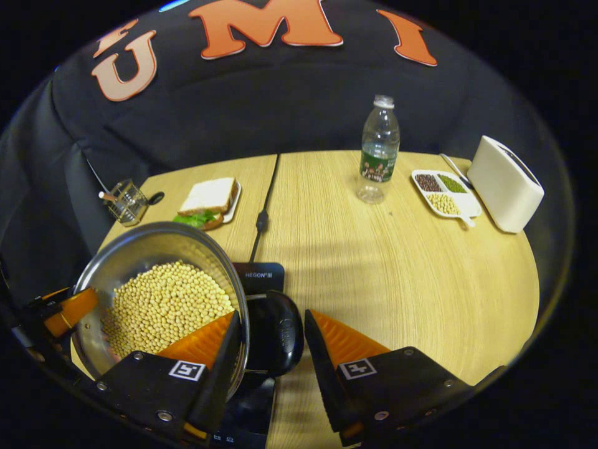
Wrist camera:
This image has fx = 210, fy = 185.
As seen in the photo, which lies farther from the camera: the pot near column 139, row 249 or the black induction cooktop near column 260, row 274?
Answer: The black induction cooktop
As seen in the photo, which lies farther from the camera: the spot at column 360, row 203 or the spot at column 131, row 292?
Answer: The spot at column 360, row 203
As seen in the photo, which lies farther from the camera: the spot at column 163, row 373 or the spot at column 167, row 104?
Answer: The spot at column 167, row 104
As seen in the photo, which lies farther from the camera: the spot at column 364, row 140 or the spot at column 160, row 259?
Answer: The spot at column 364, row 140
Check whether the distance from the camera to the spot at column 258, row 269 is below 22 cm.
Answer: No
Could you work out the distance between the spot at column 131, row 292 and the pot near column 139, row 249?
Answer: 6.3 cm
